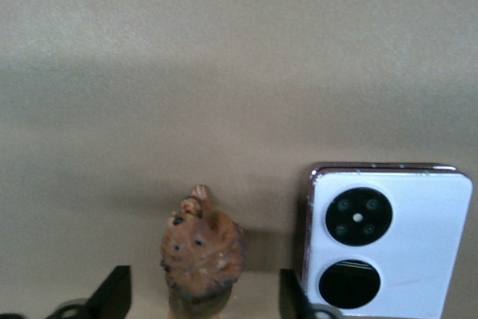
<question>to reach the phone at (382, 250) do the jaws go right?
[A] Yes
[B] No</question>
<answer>A</answer>
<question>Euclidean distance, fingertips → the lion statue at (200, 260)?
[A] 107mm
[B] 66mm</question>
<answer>B</answer>
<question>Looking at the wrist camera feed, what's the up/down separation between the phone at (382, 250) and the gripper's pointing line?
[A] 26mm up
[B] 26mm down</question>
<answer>A</answer>
